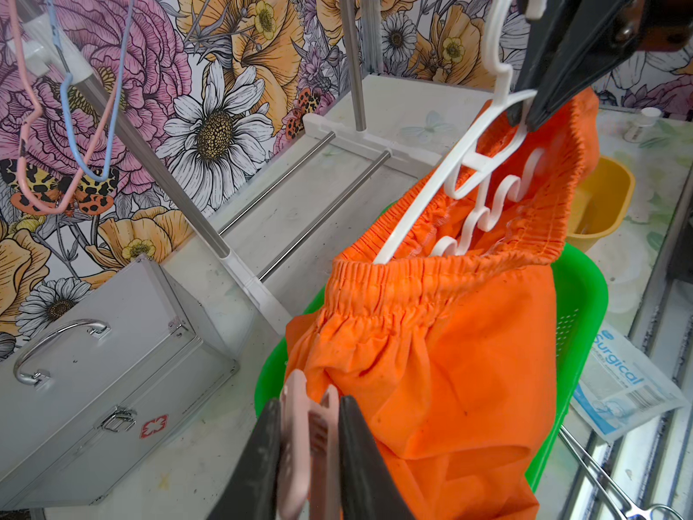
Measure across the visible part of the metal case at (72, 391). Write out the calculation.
Real span ≈ 21.1 cm
Edge pixels: (30, 340), (134, 467)
Apparent span = √((134 - 30)² + (467 - 340)²) = 164 px
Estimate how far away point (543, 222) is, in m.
0.209
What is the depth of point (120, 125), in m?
0.335
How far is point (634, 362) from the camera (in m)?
0.337
